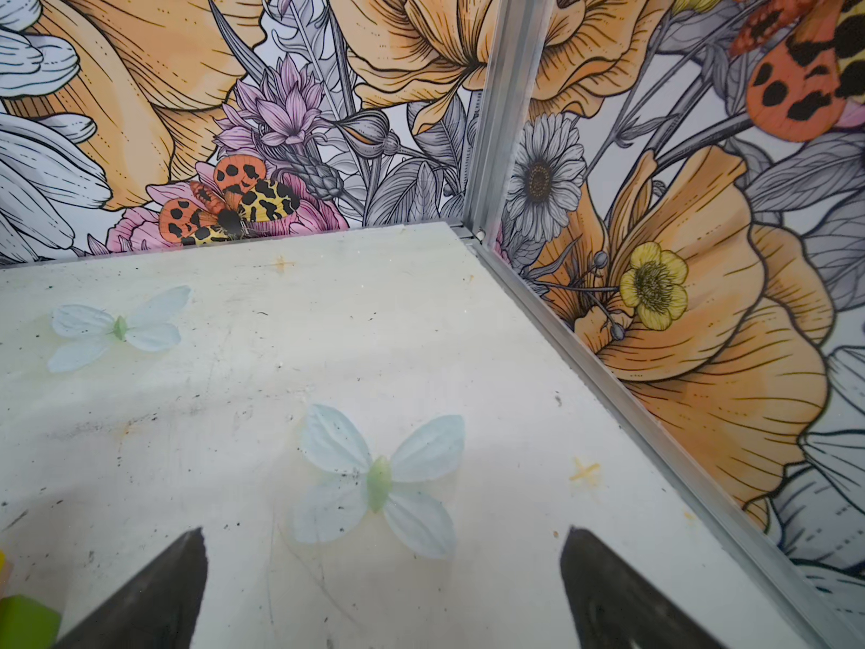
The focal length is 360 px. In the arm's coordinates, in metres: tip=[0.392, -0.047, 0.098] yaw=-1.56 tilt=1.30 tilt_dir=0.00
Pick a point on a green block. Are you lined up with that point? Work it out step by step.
Green block: pixel (25, 625)
Going straight down, the gripper lands at: (376, 640)
Error right in the image: about -0.132 m
Error up in the image: about -0.001 m
Image right, in the arm's axes = (cos(yaw), sin(yaw)) = (cos(-1.56), sin(-1.56)) = (0.011, -1.000)
Image up, in the arm's axes = (-sin(yaw), cos(yaw)) = (1.000, 0.011)
Move = error right * image right + error up * image up = -0.132 * (0.011, -1.000) + (-0.001) * (1.000, 0.011) = (-0.002, 0.132) m
New position = tip + move = (0.392, -0.047) + (-0.002, 0.132) = (0.390, 0.085) m
Length of the move = sqrt((-0.002)^2 + 0.132^2) = 0.132 m
Lined up (within 0.02 m)? 0.132 >= 0.02, so no
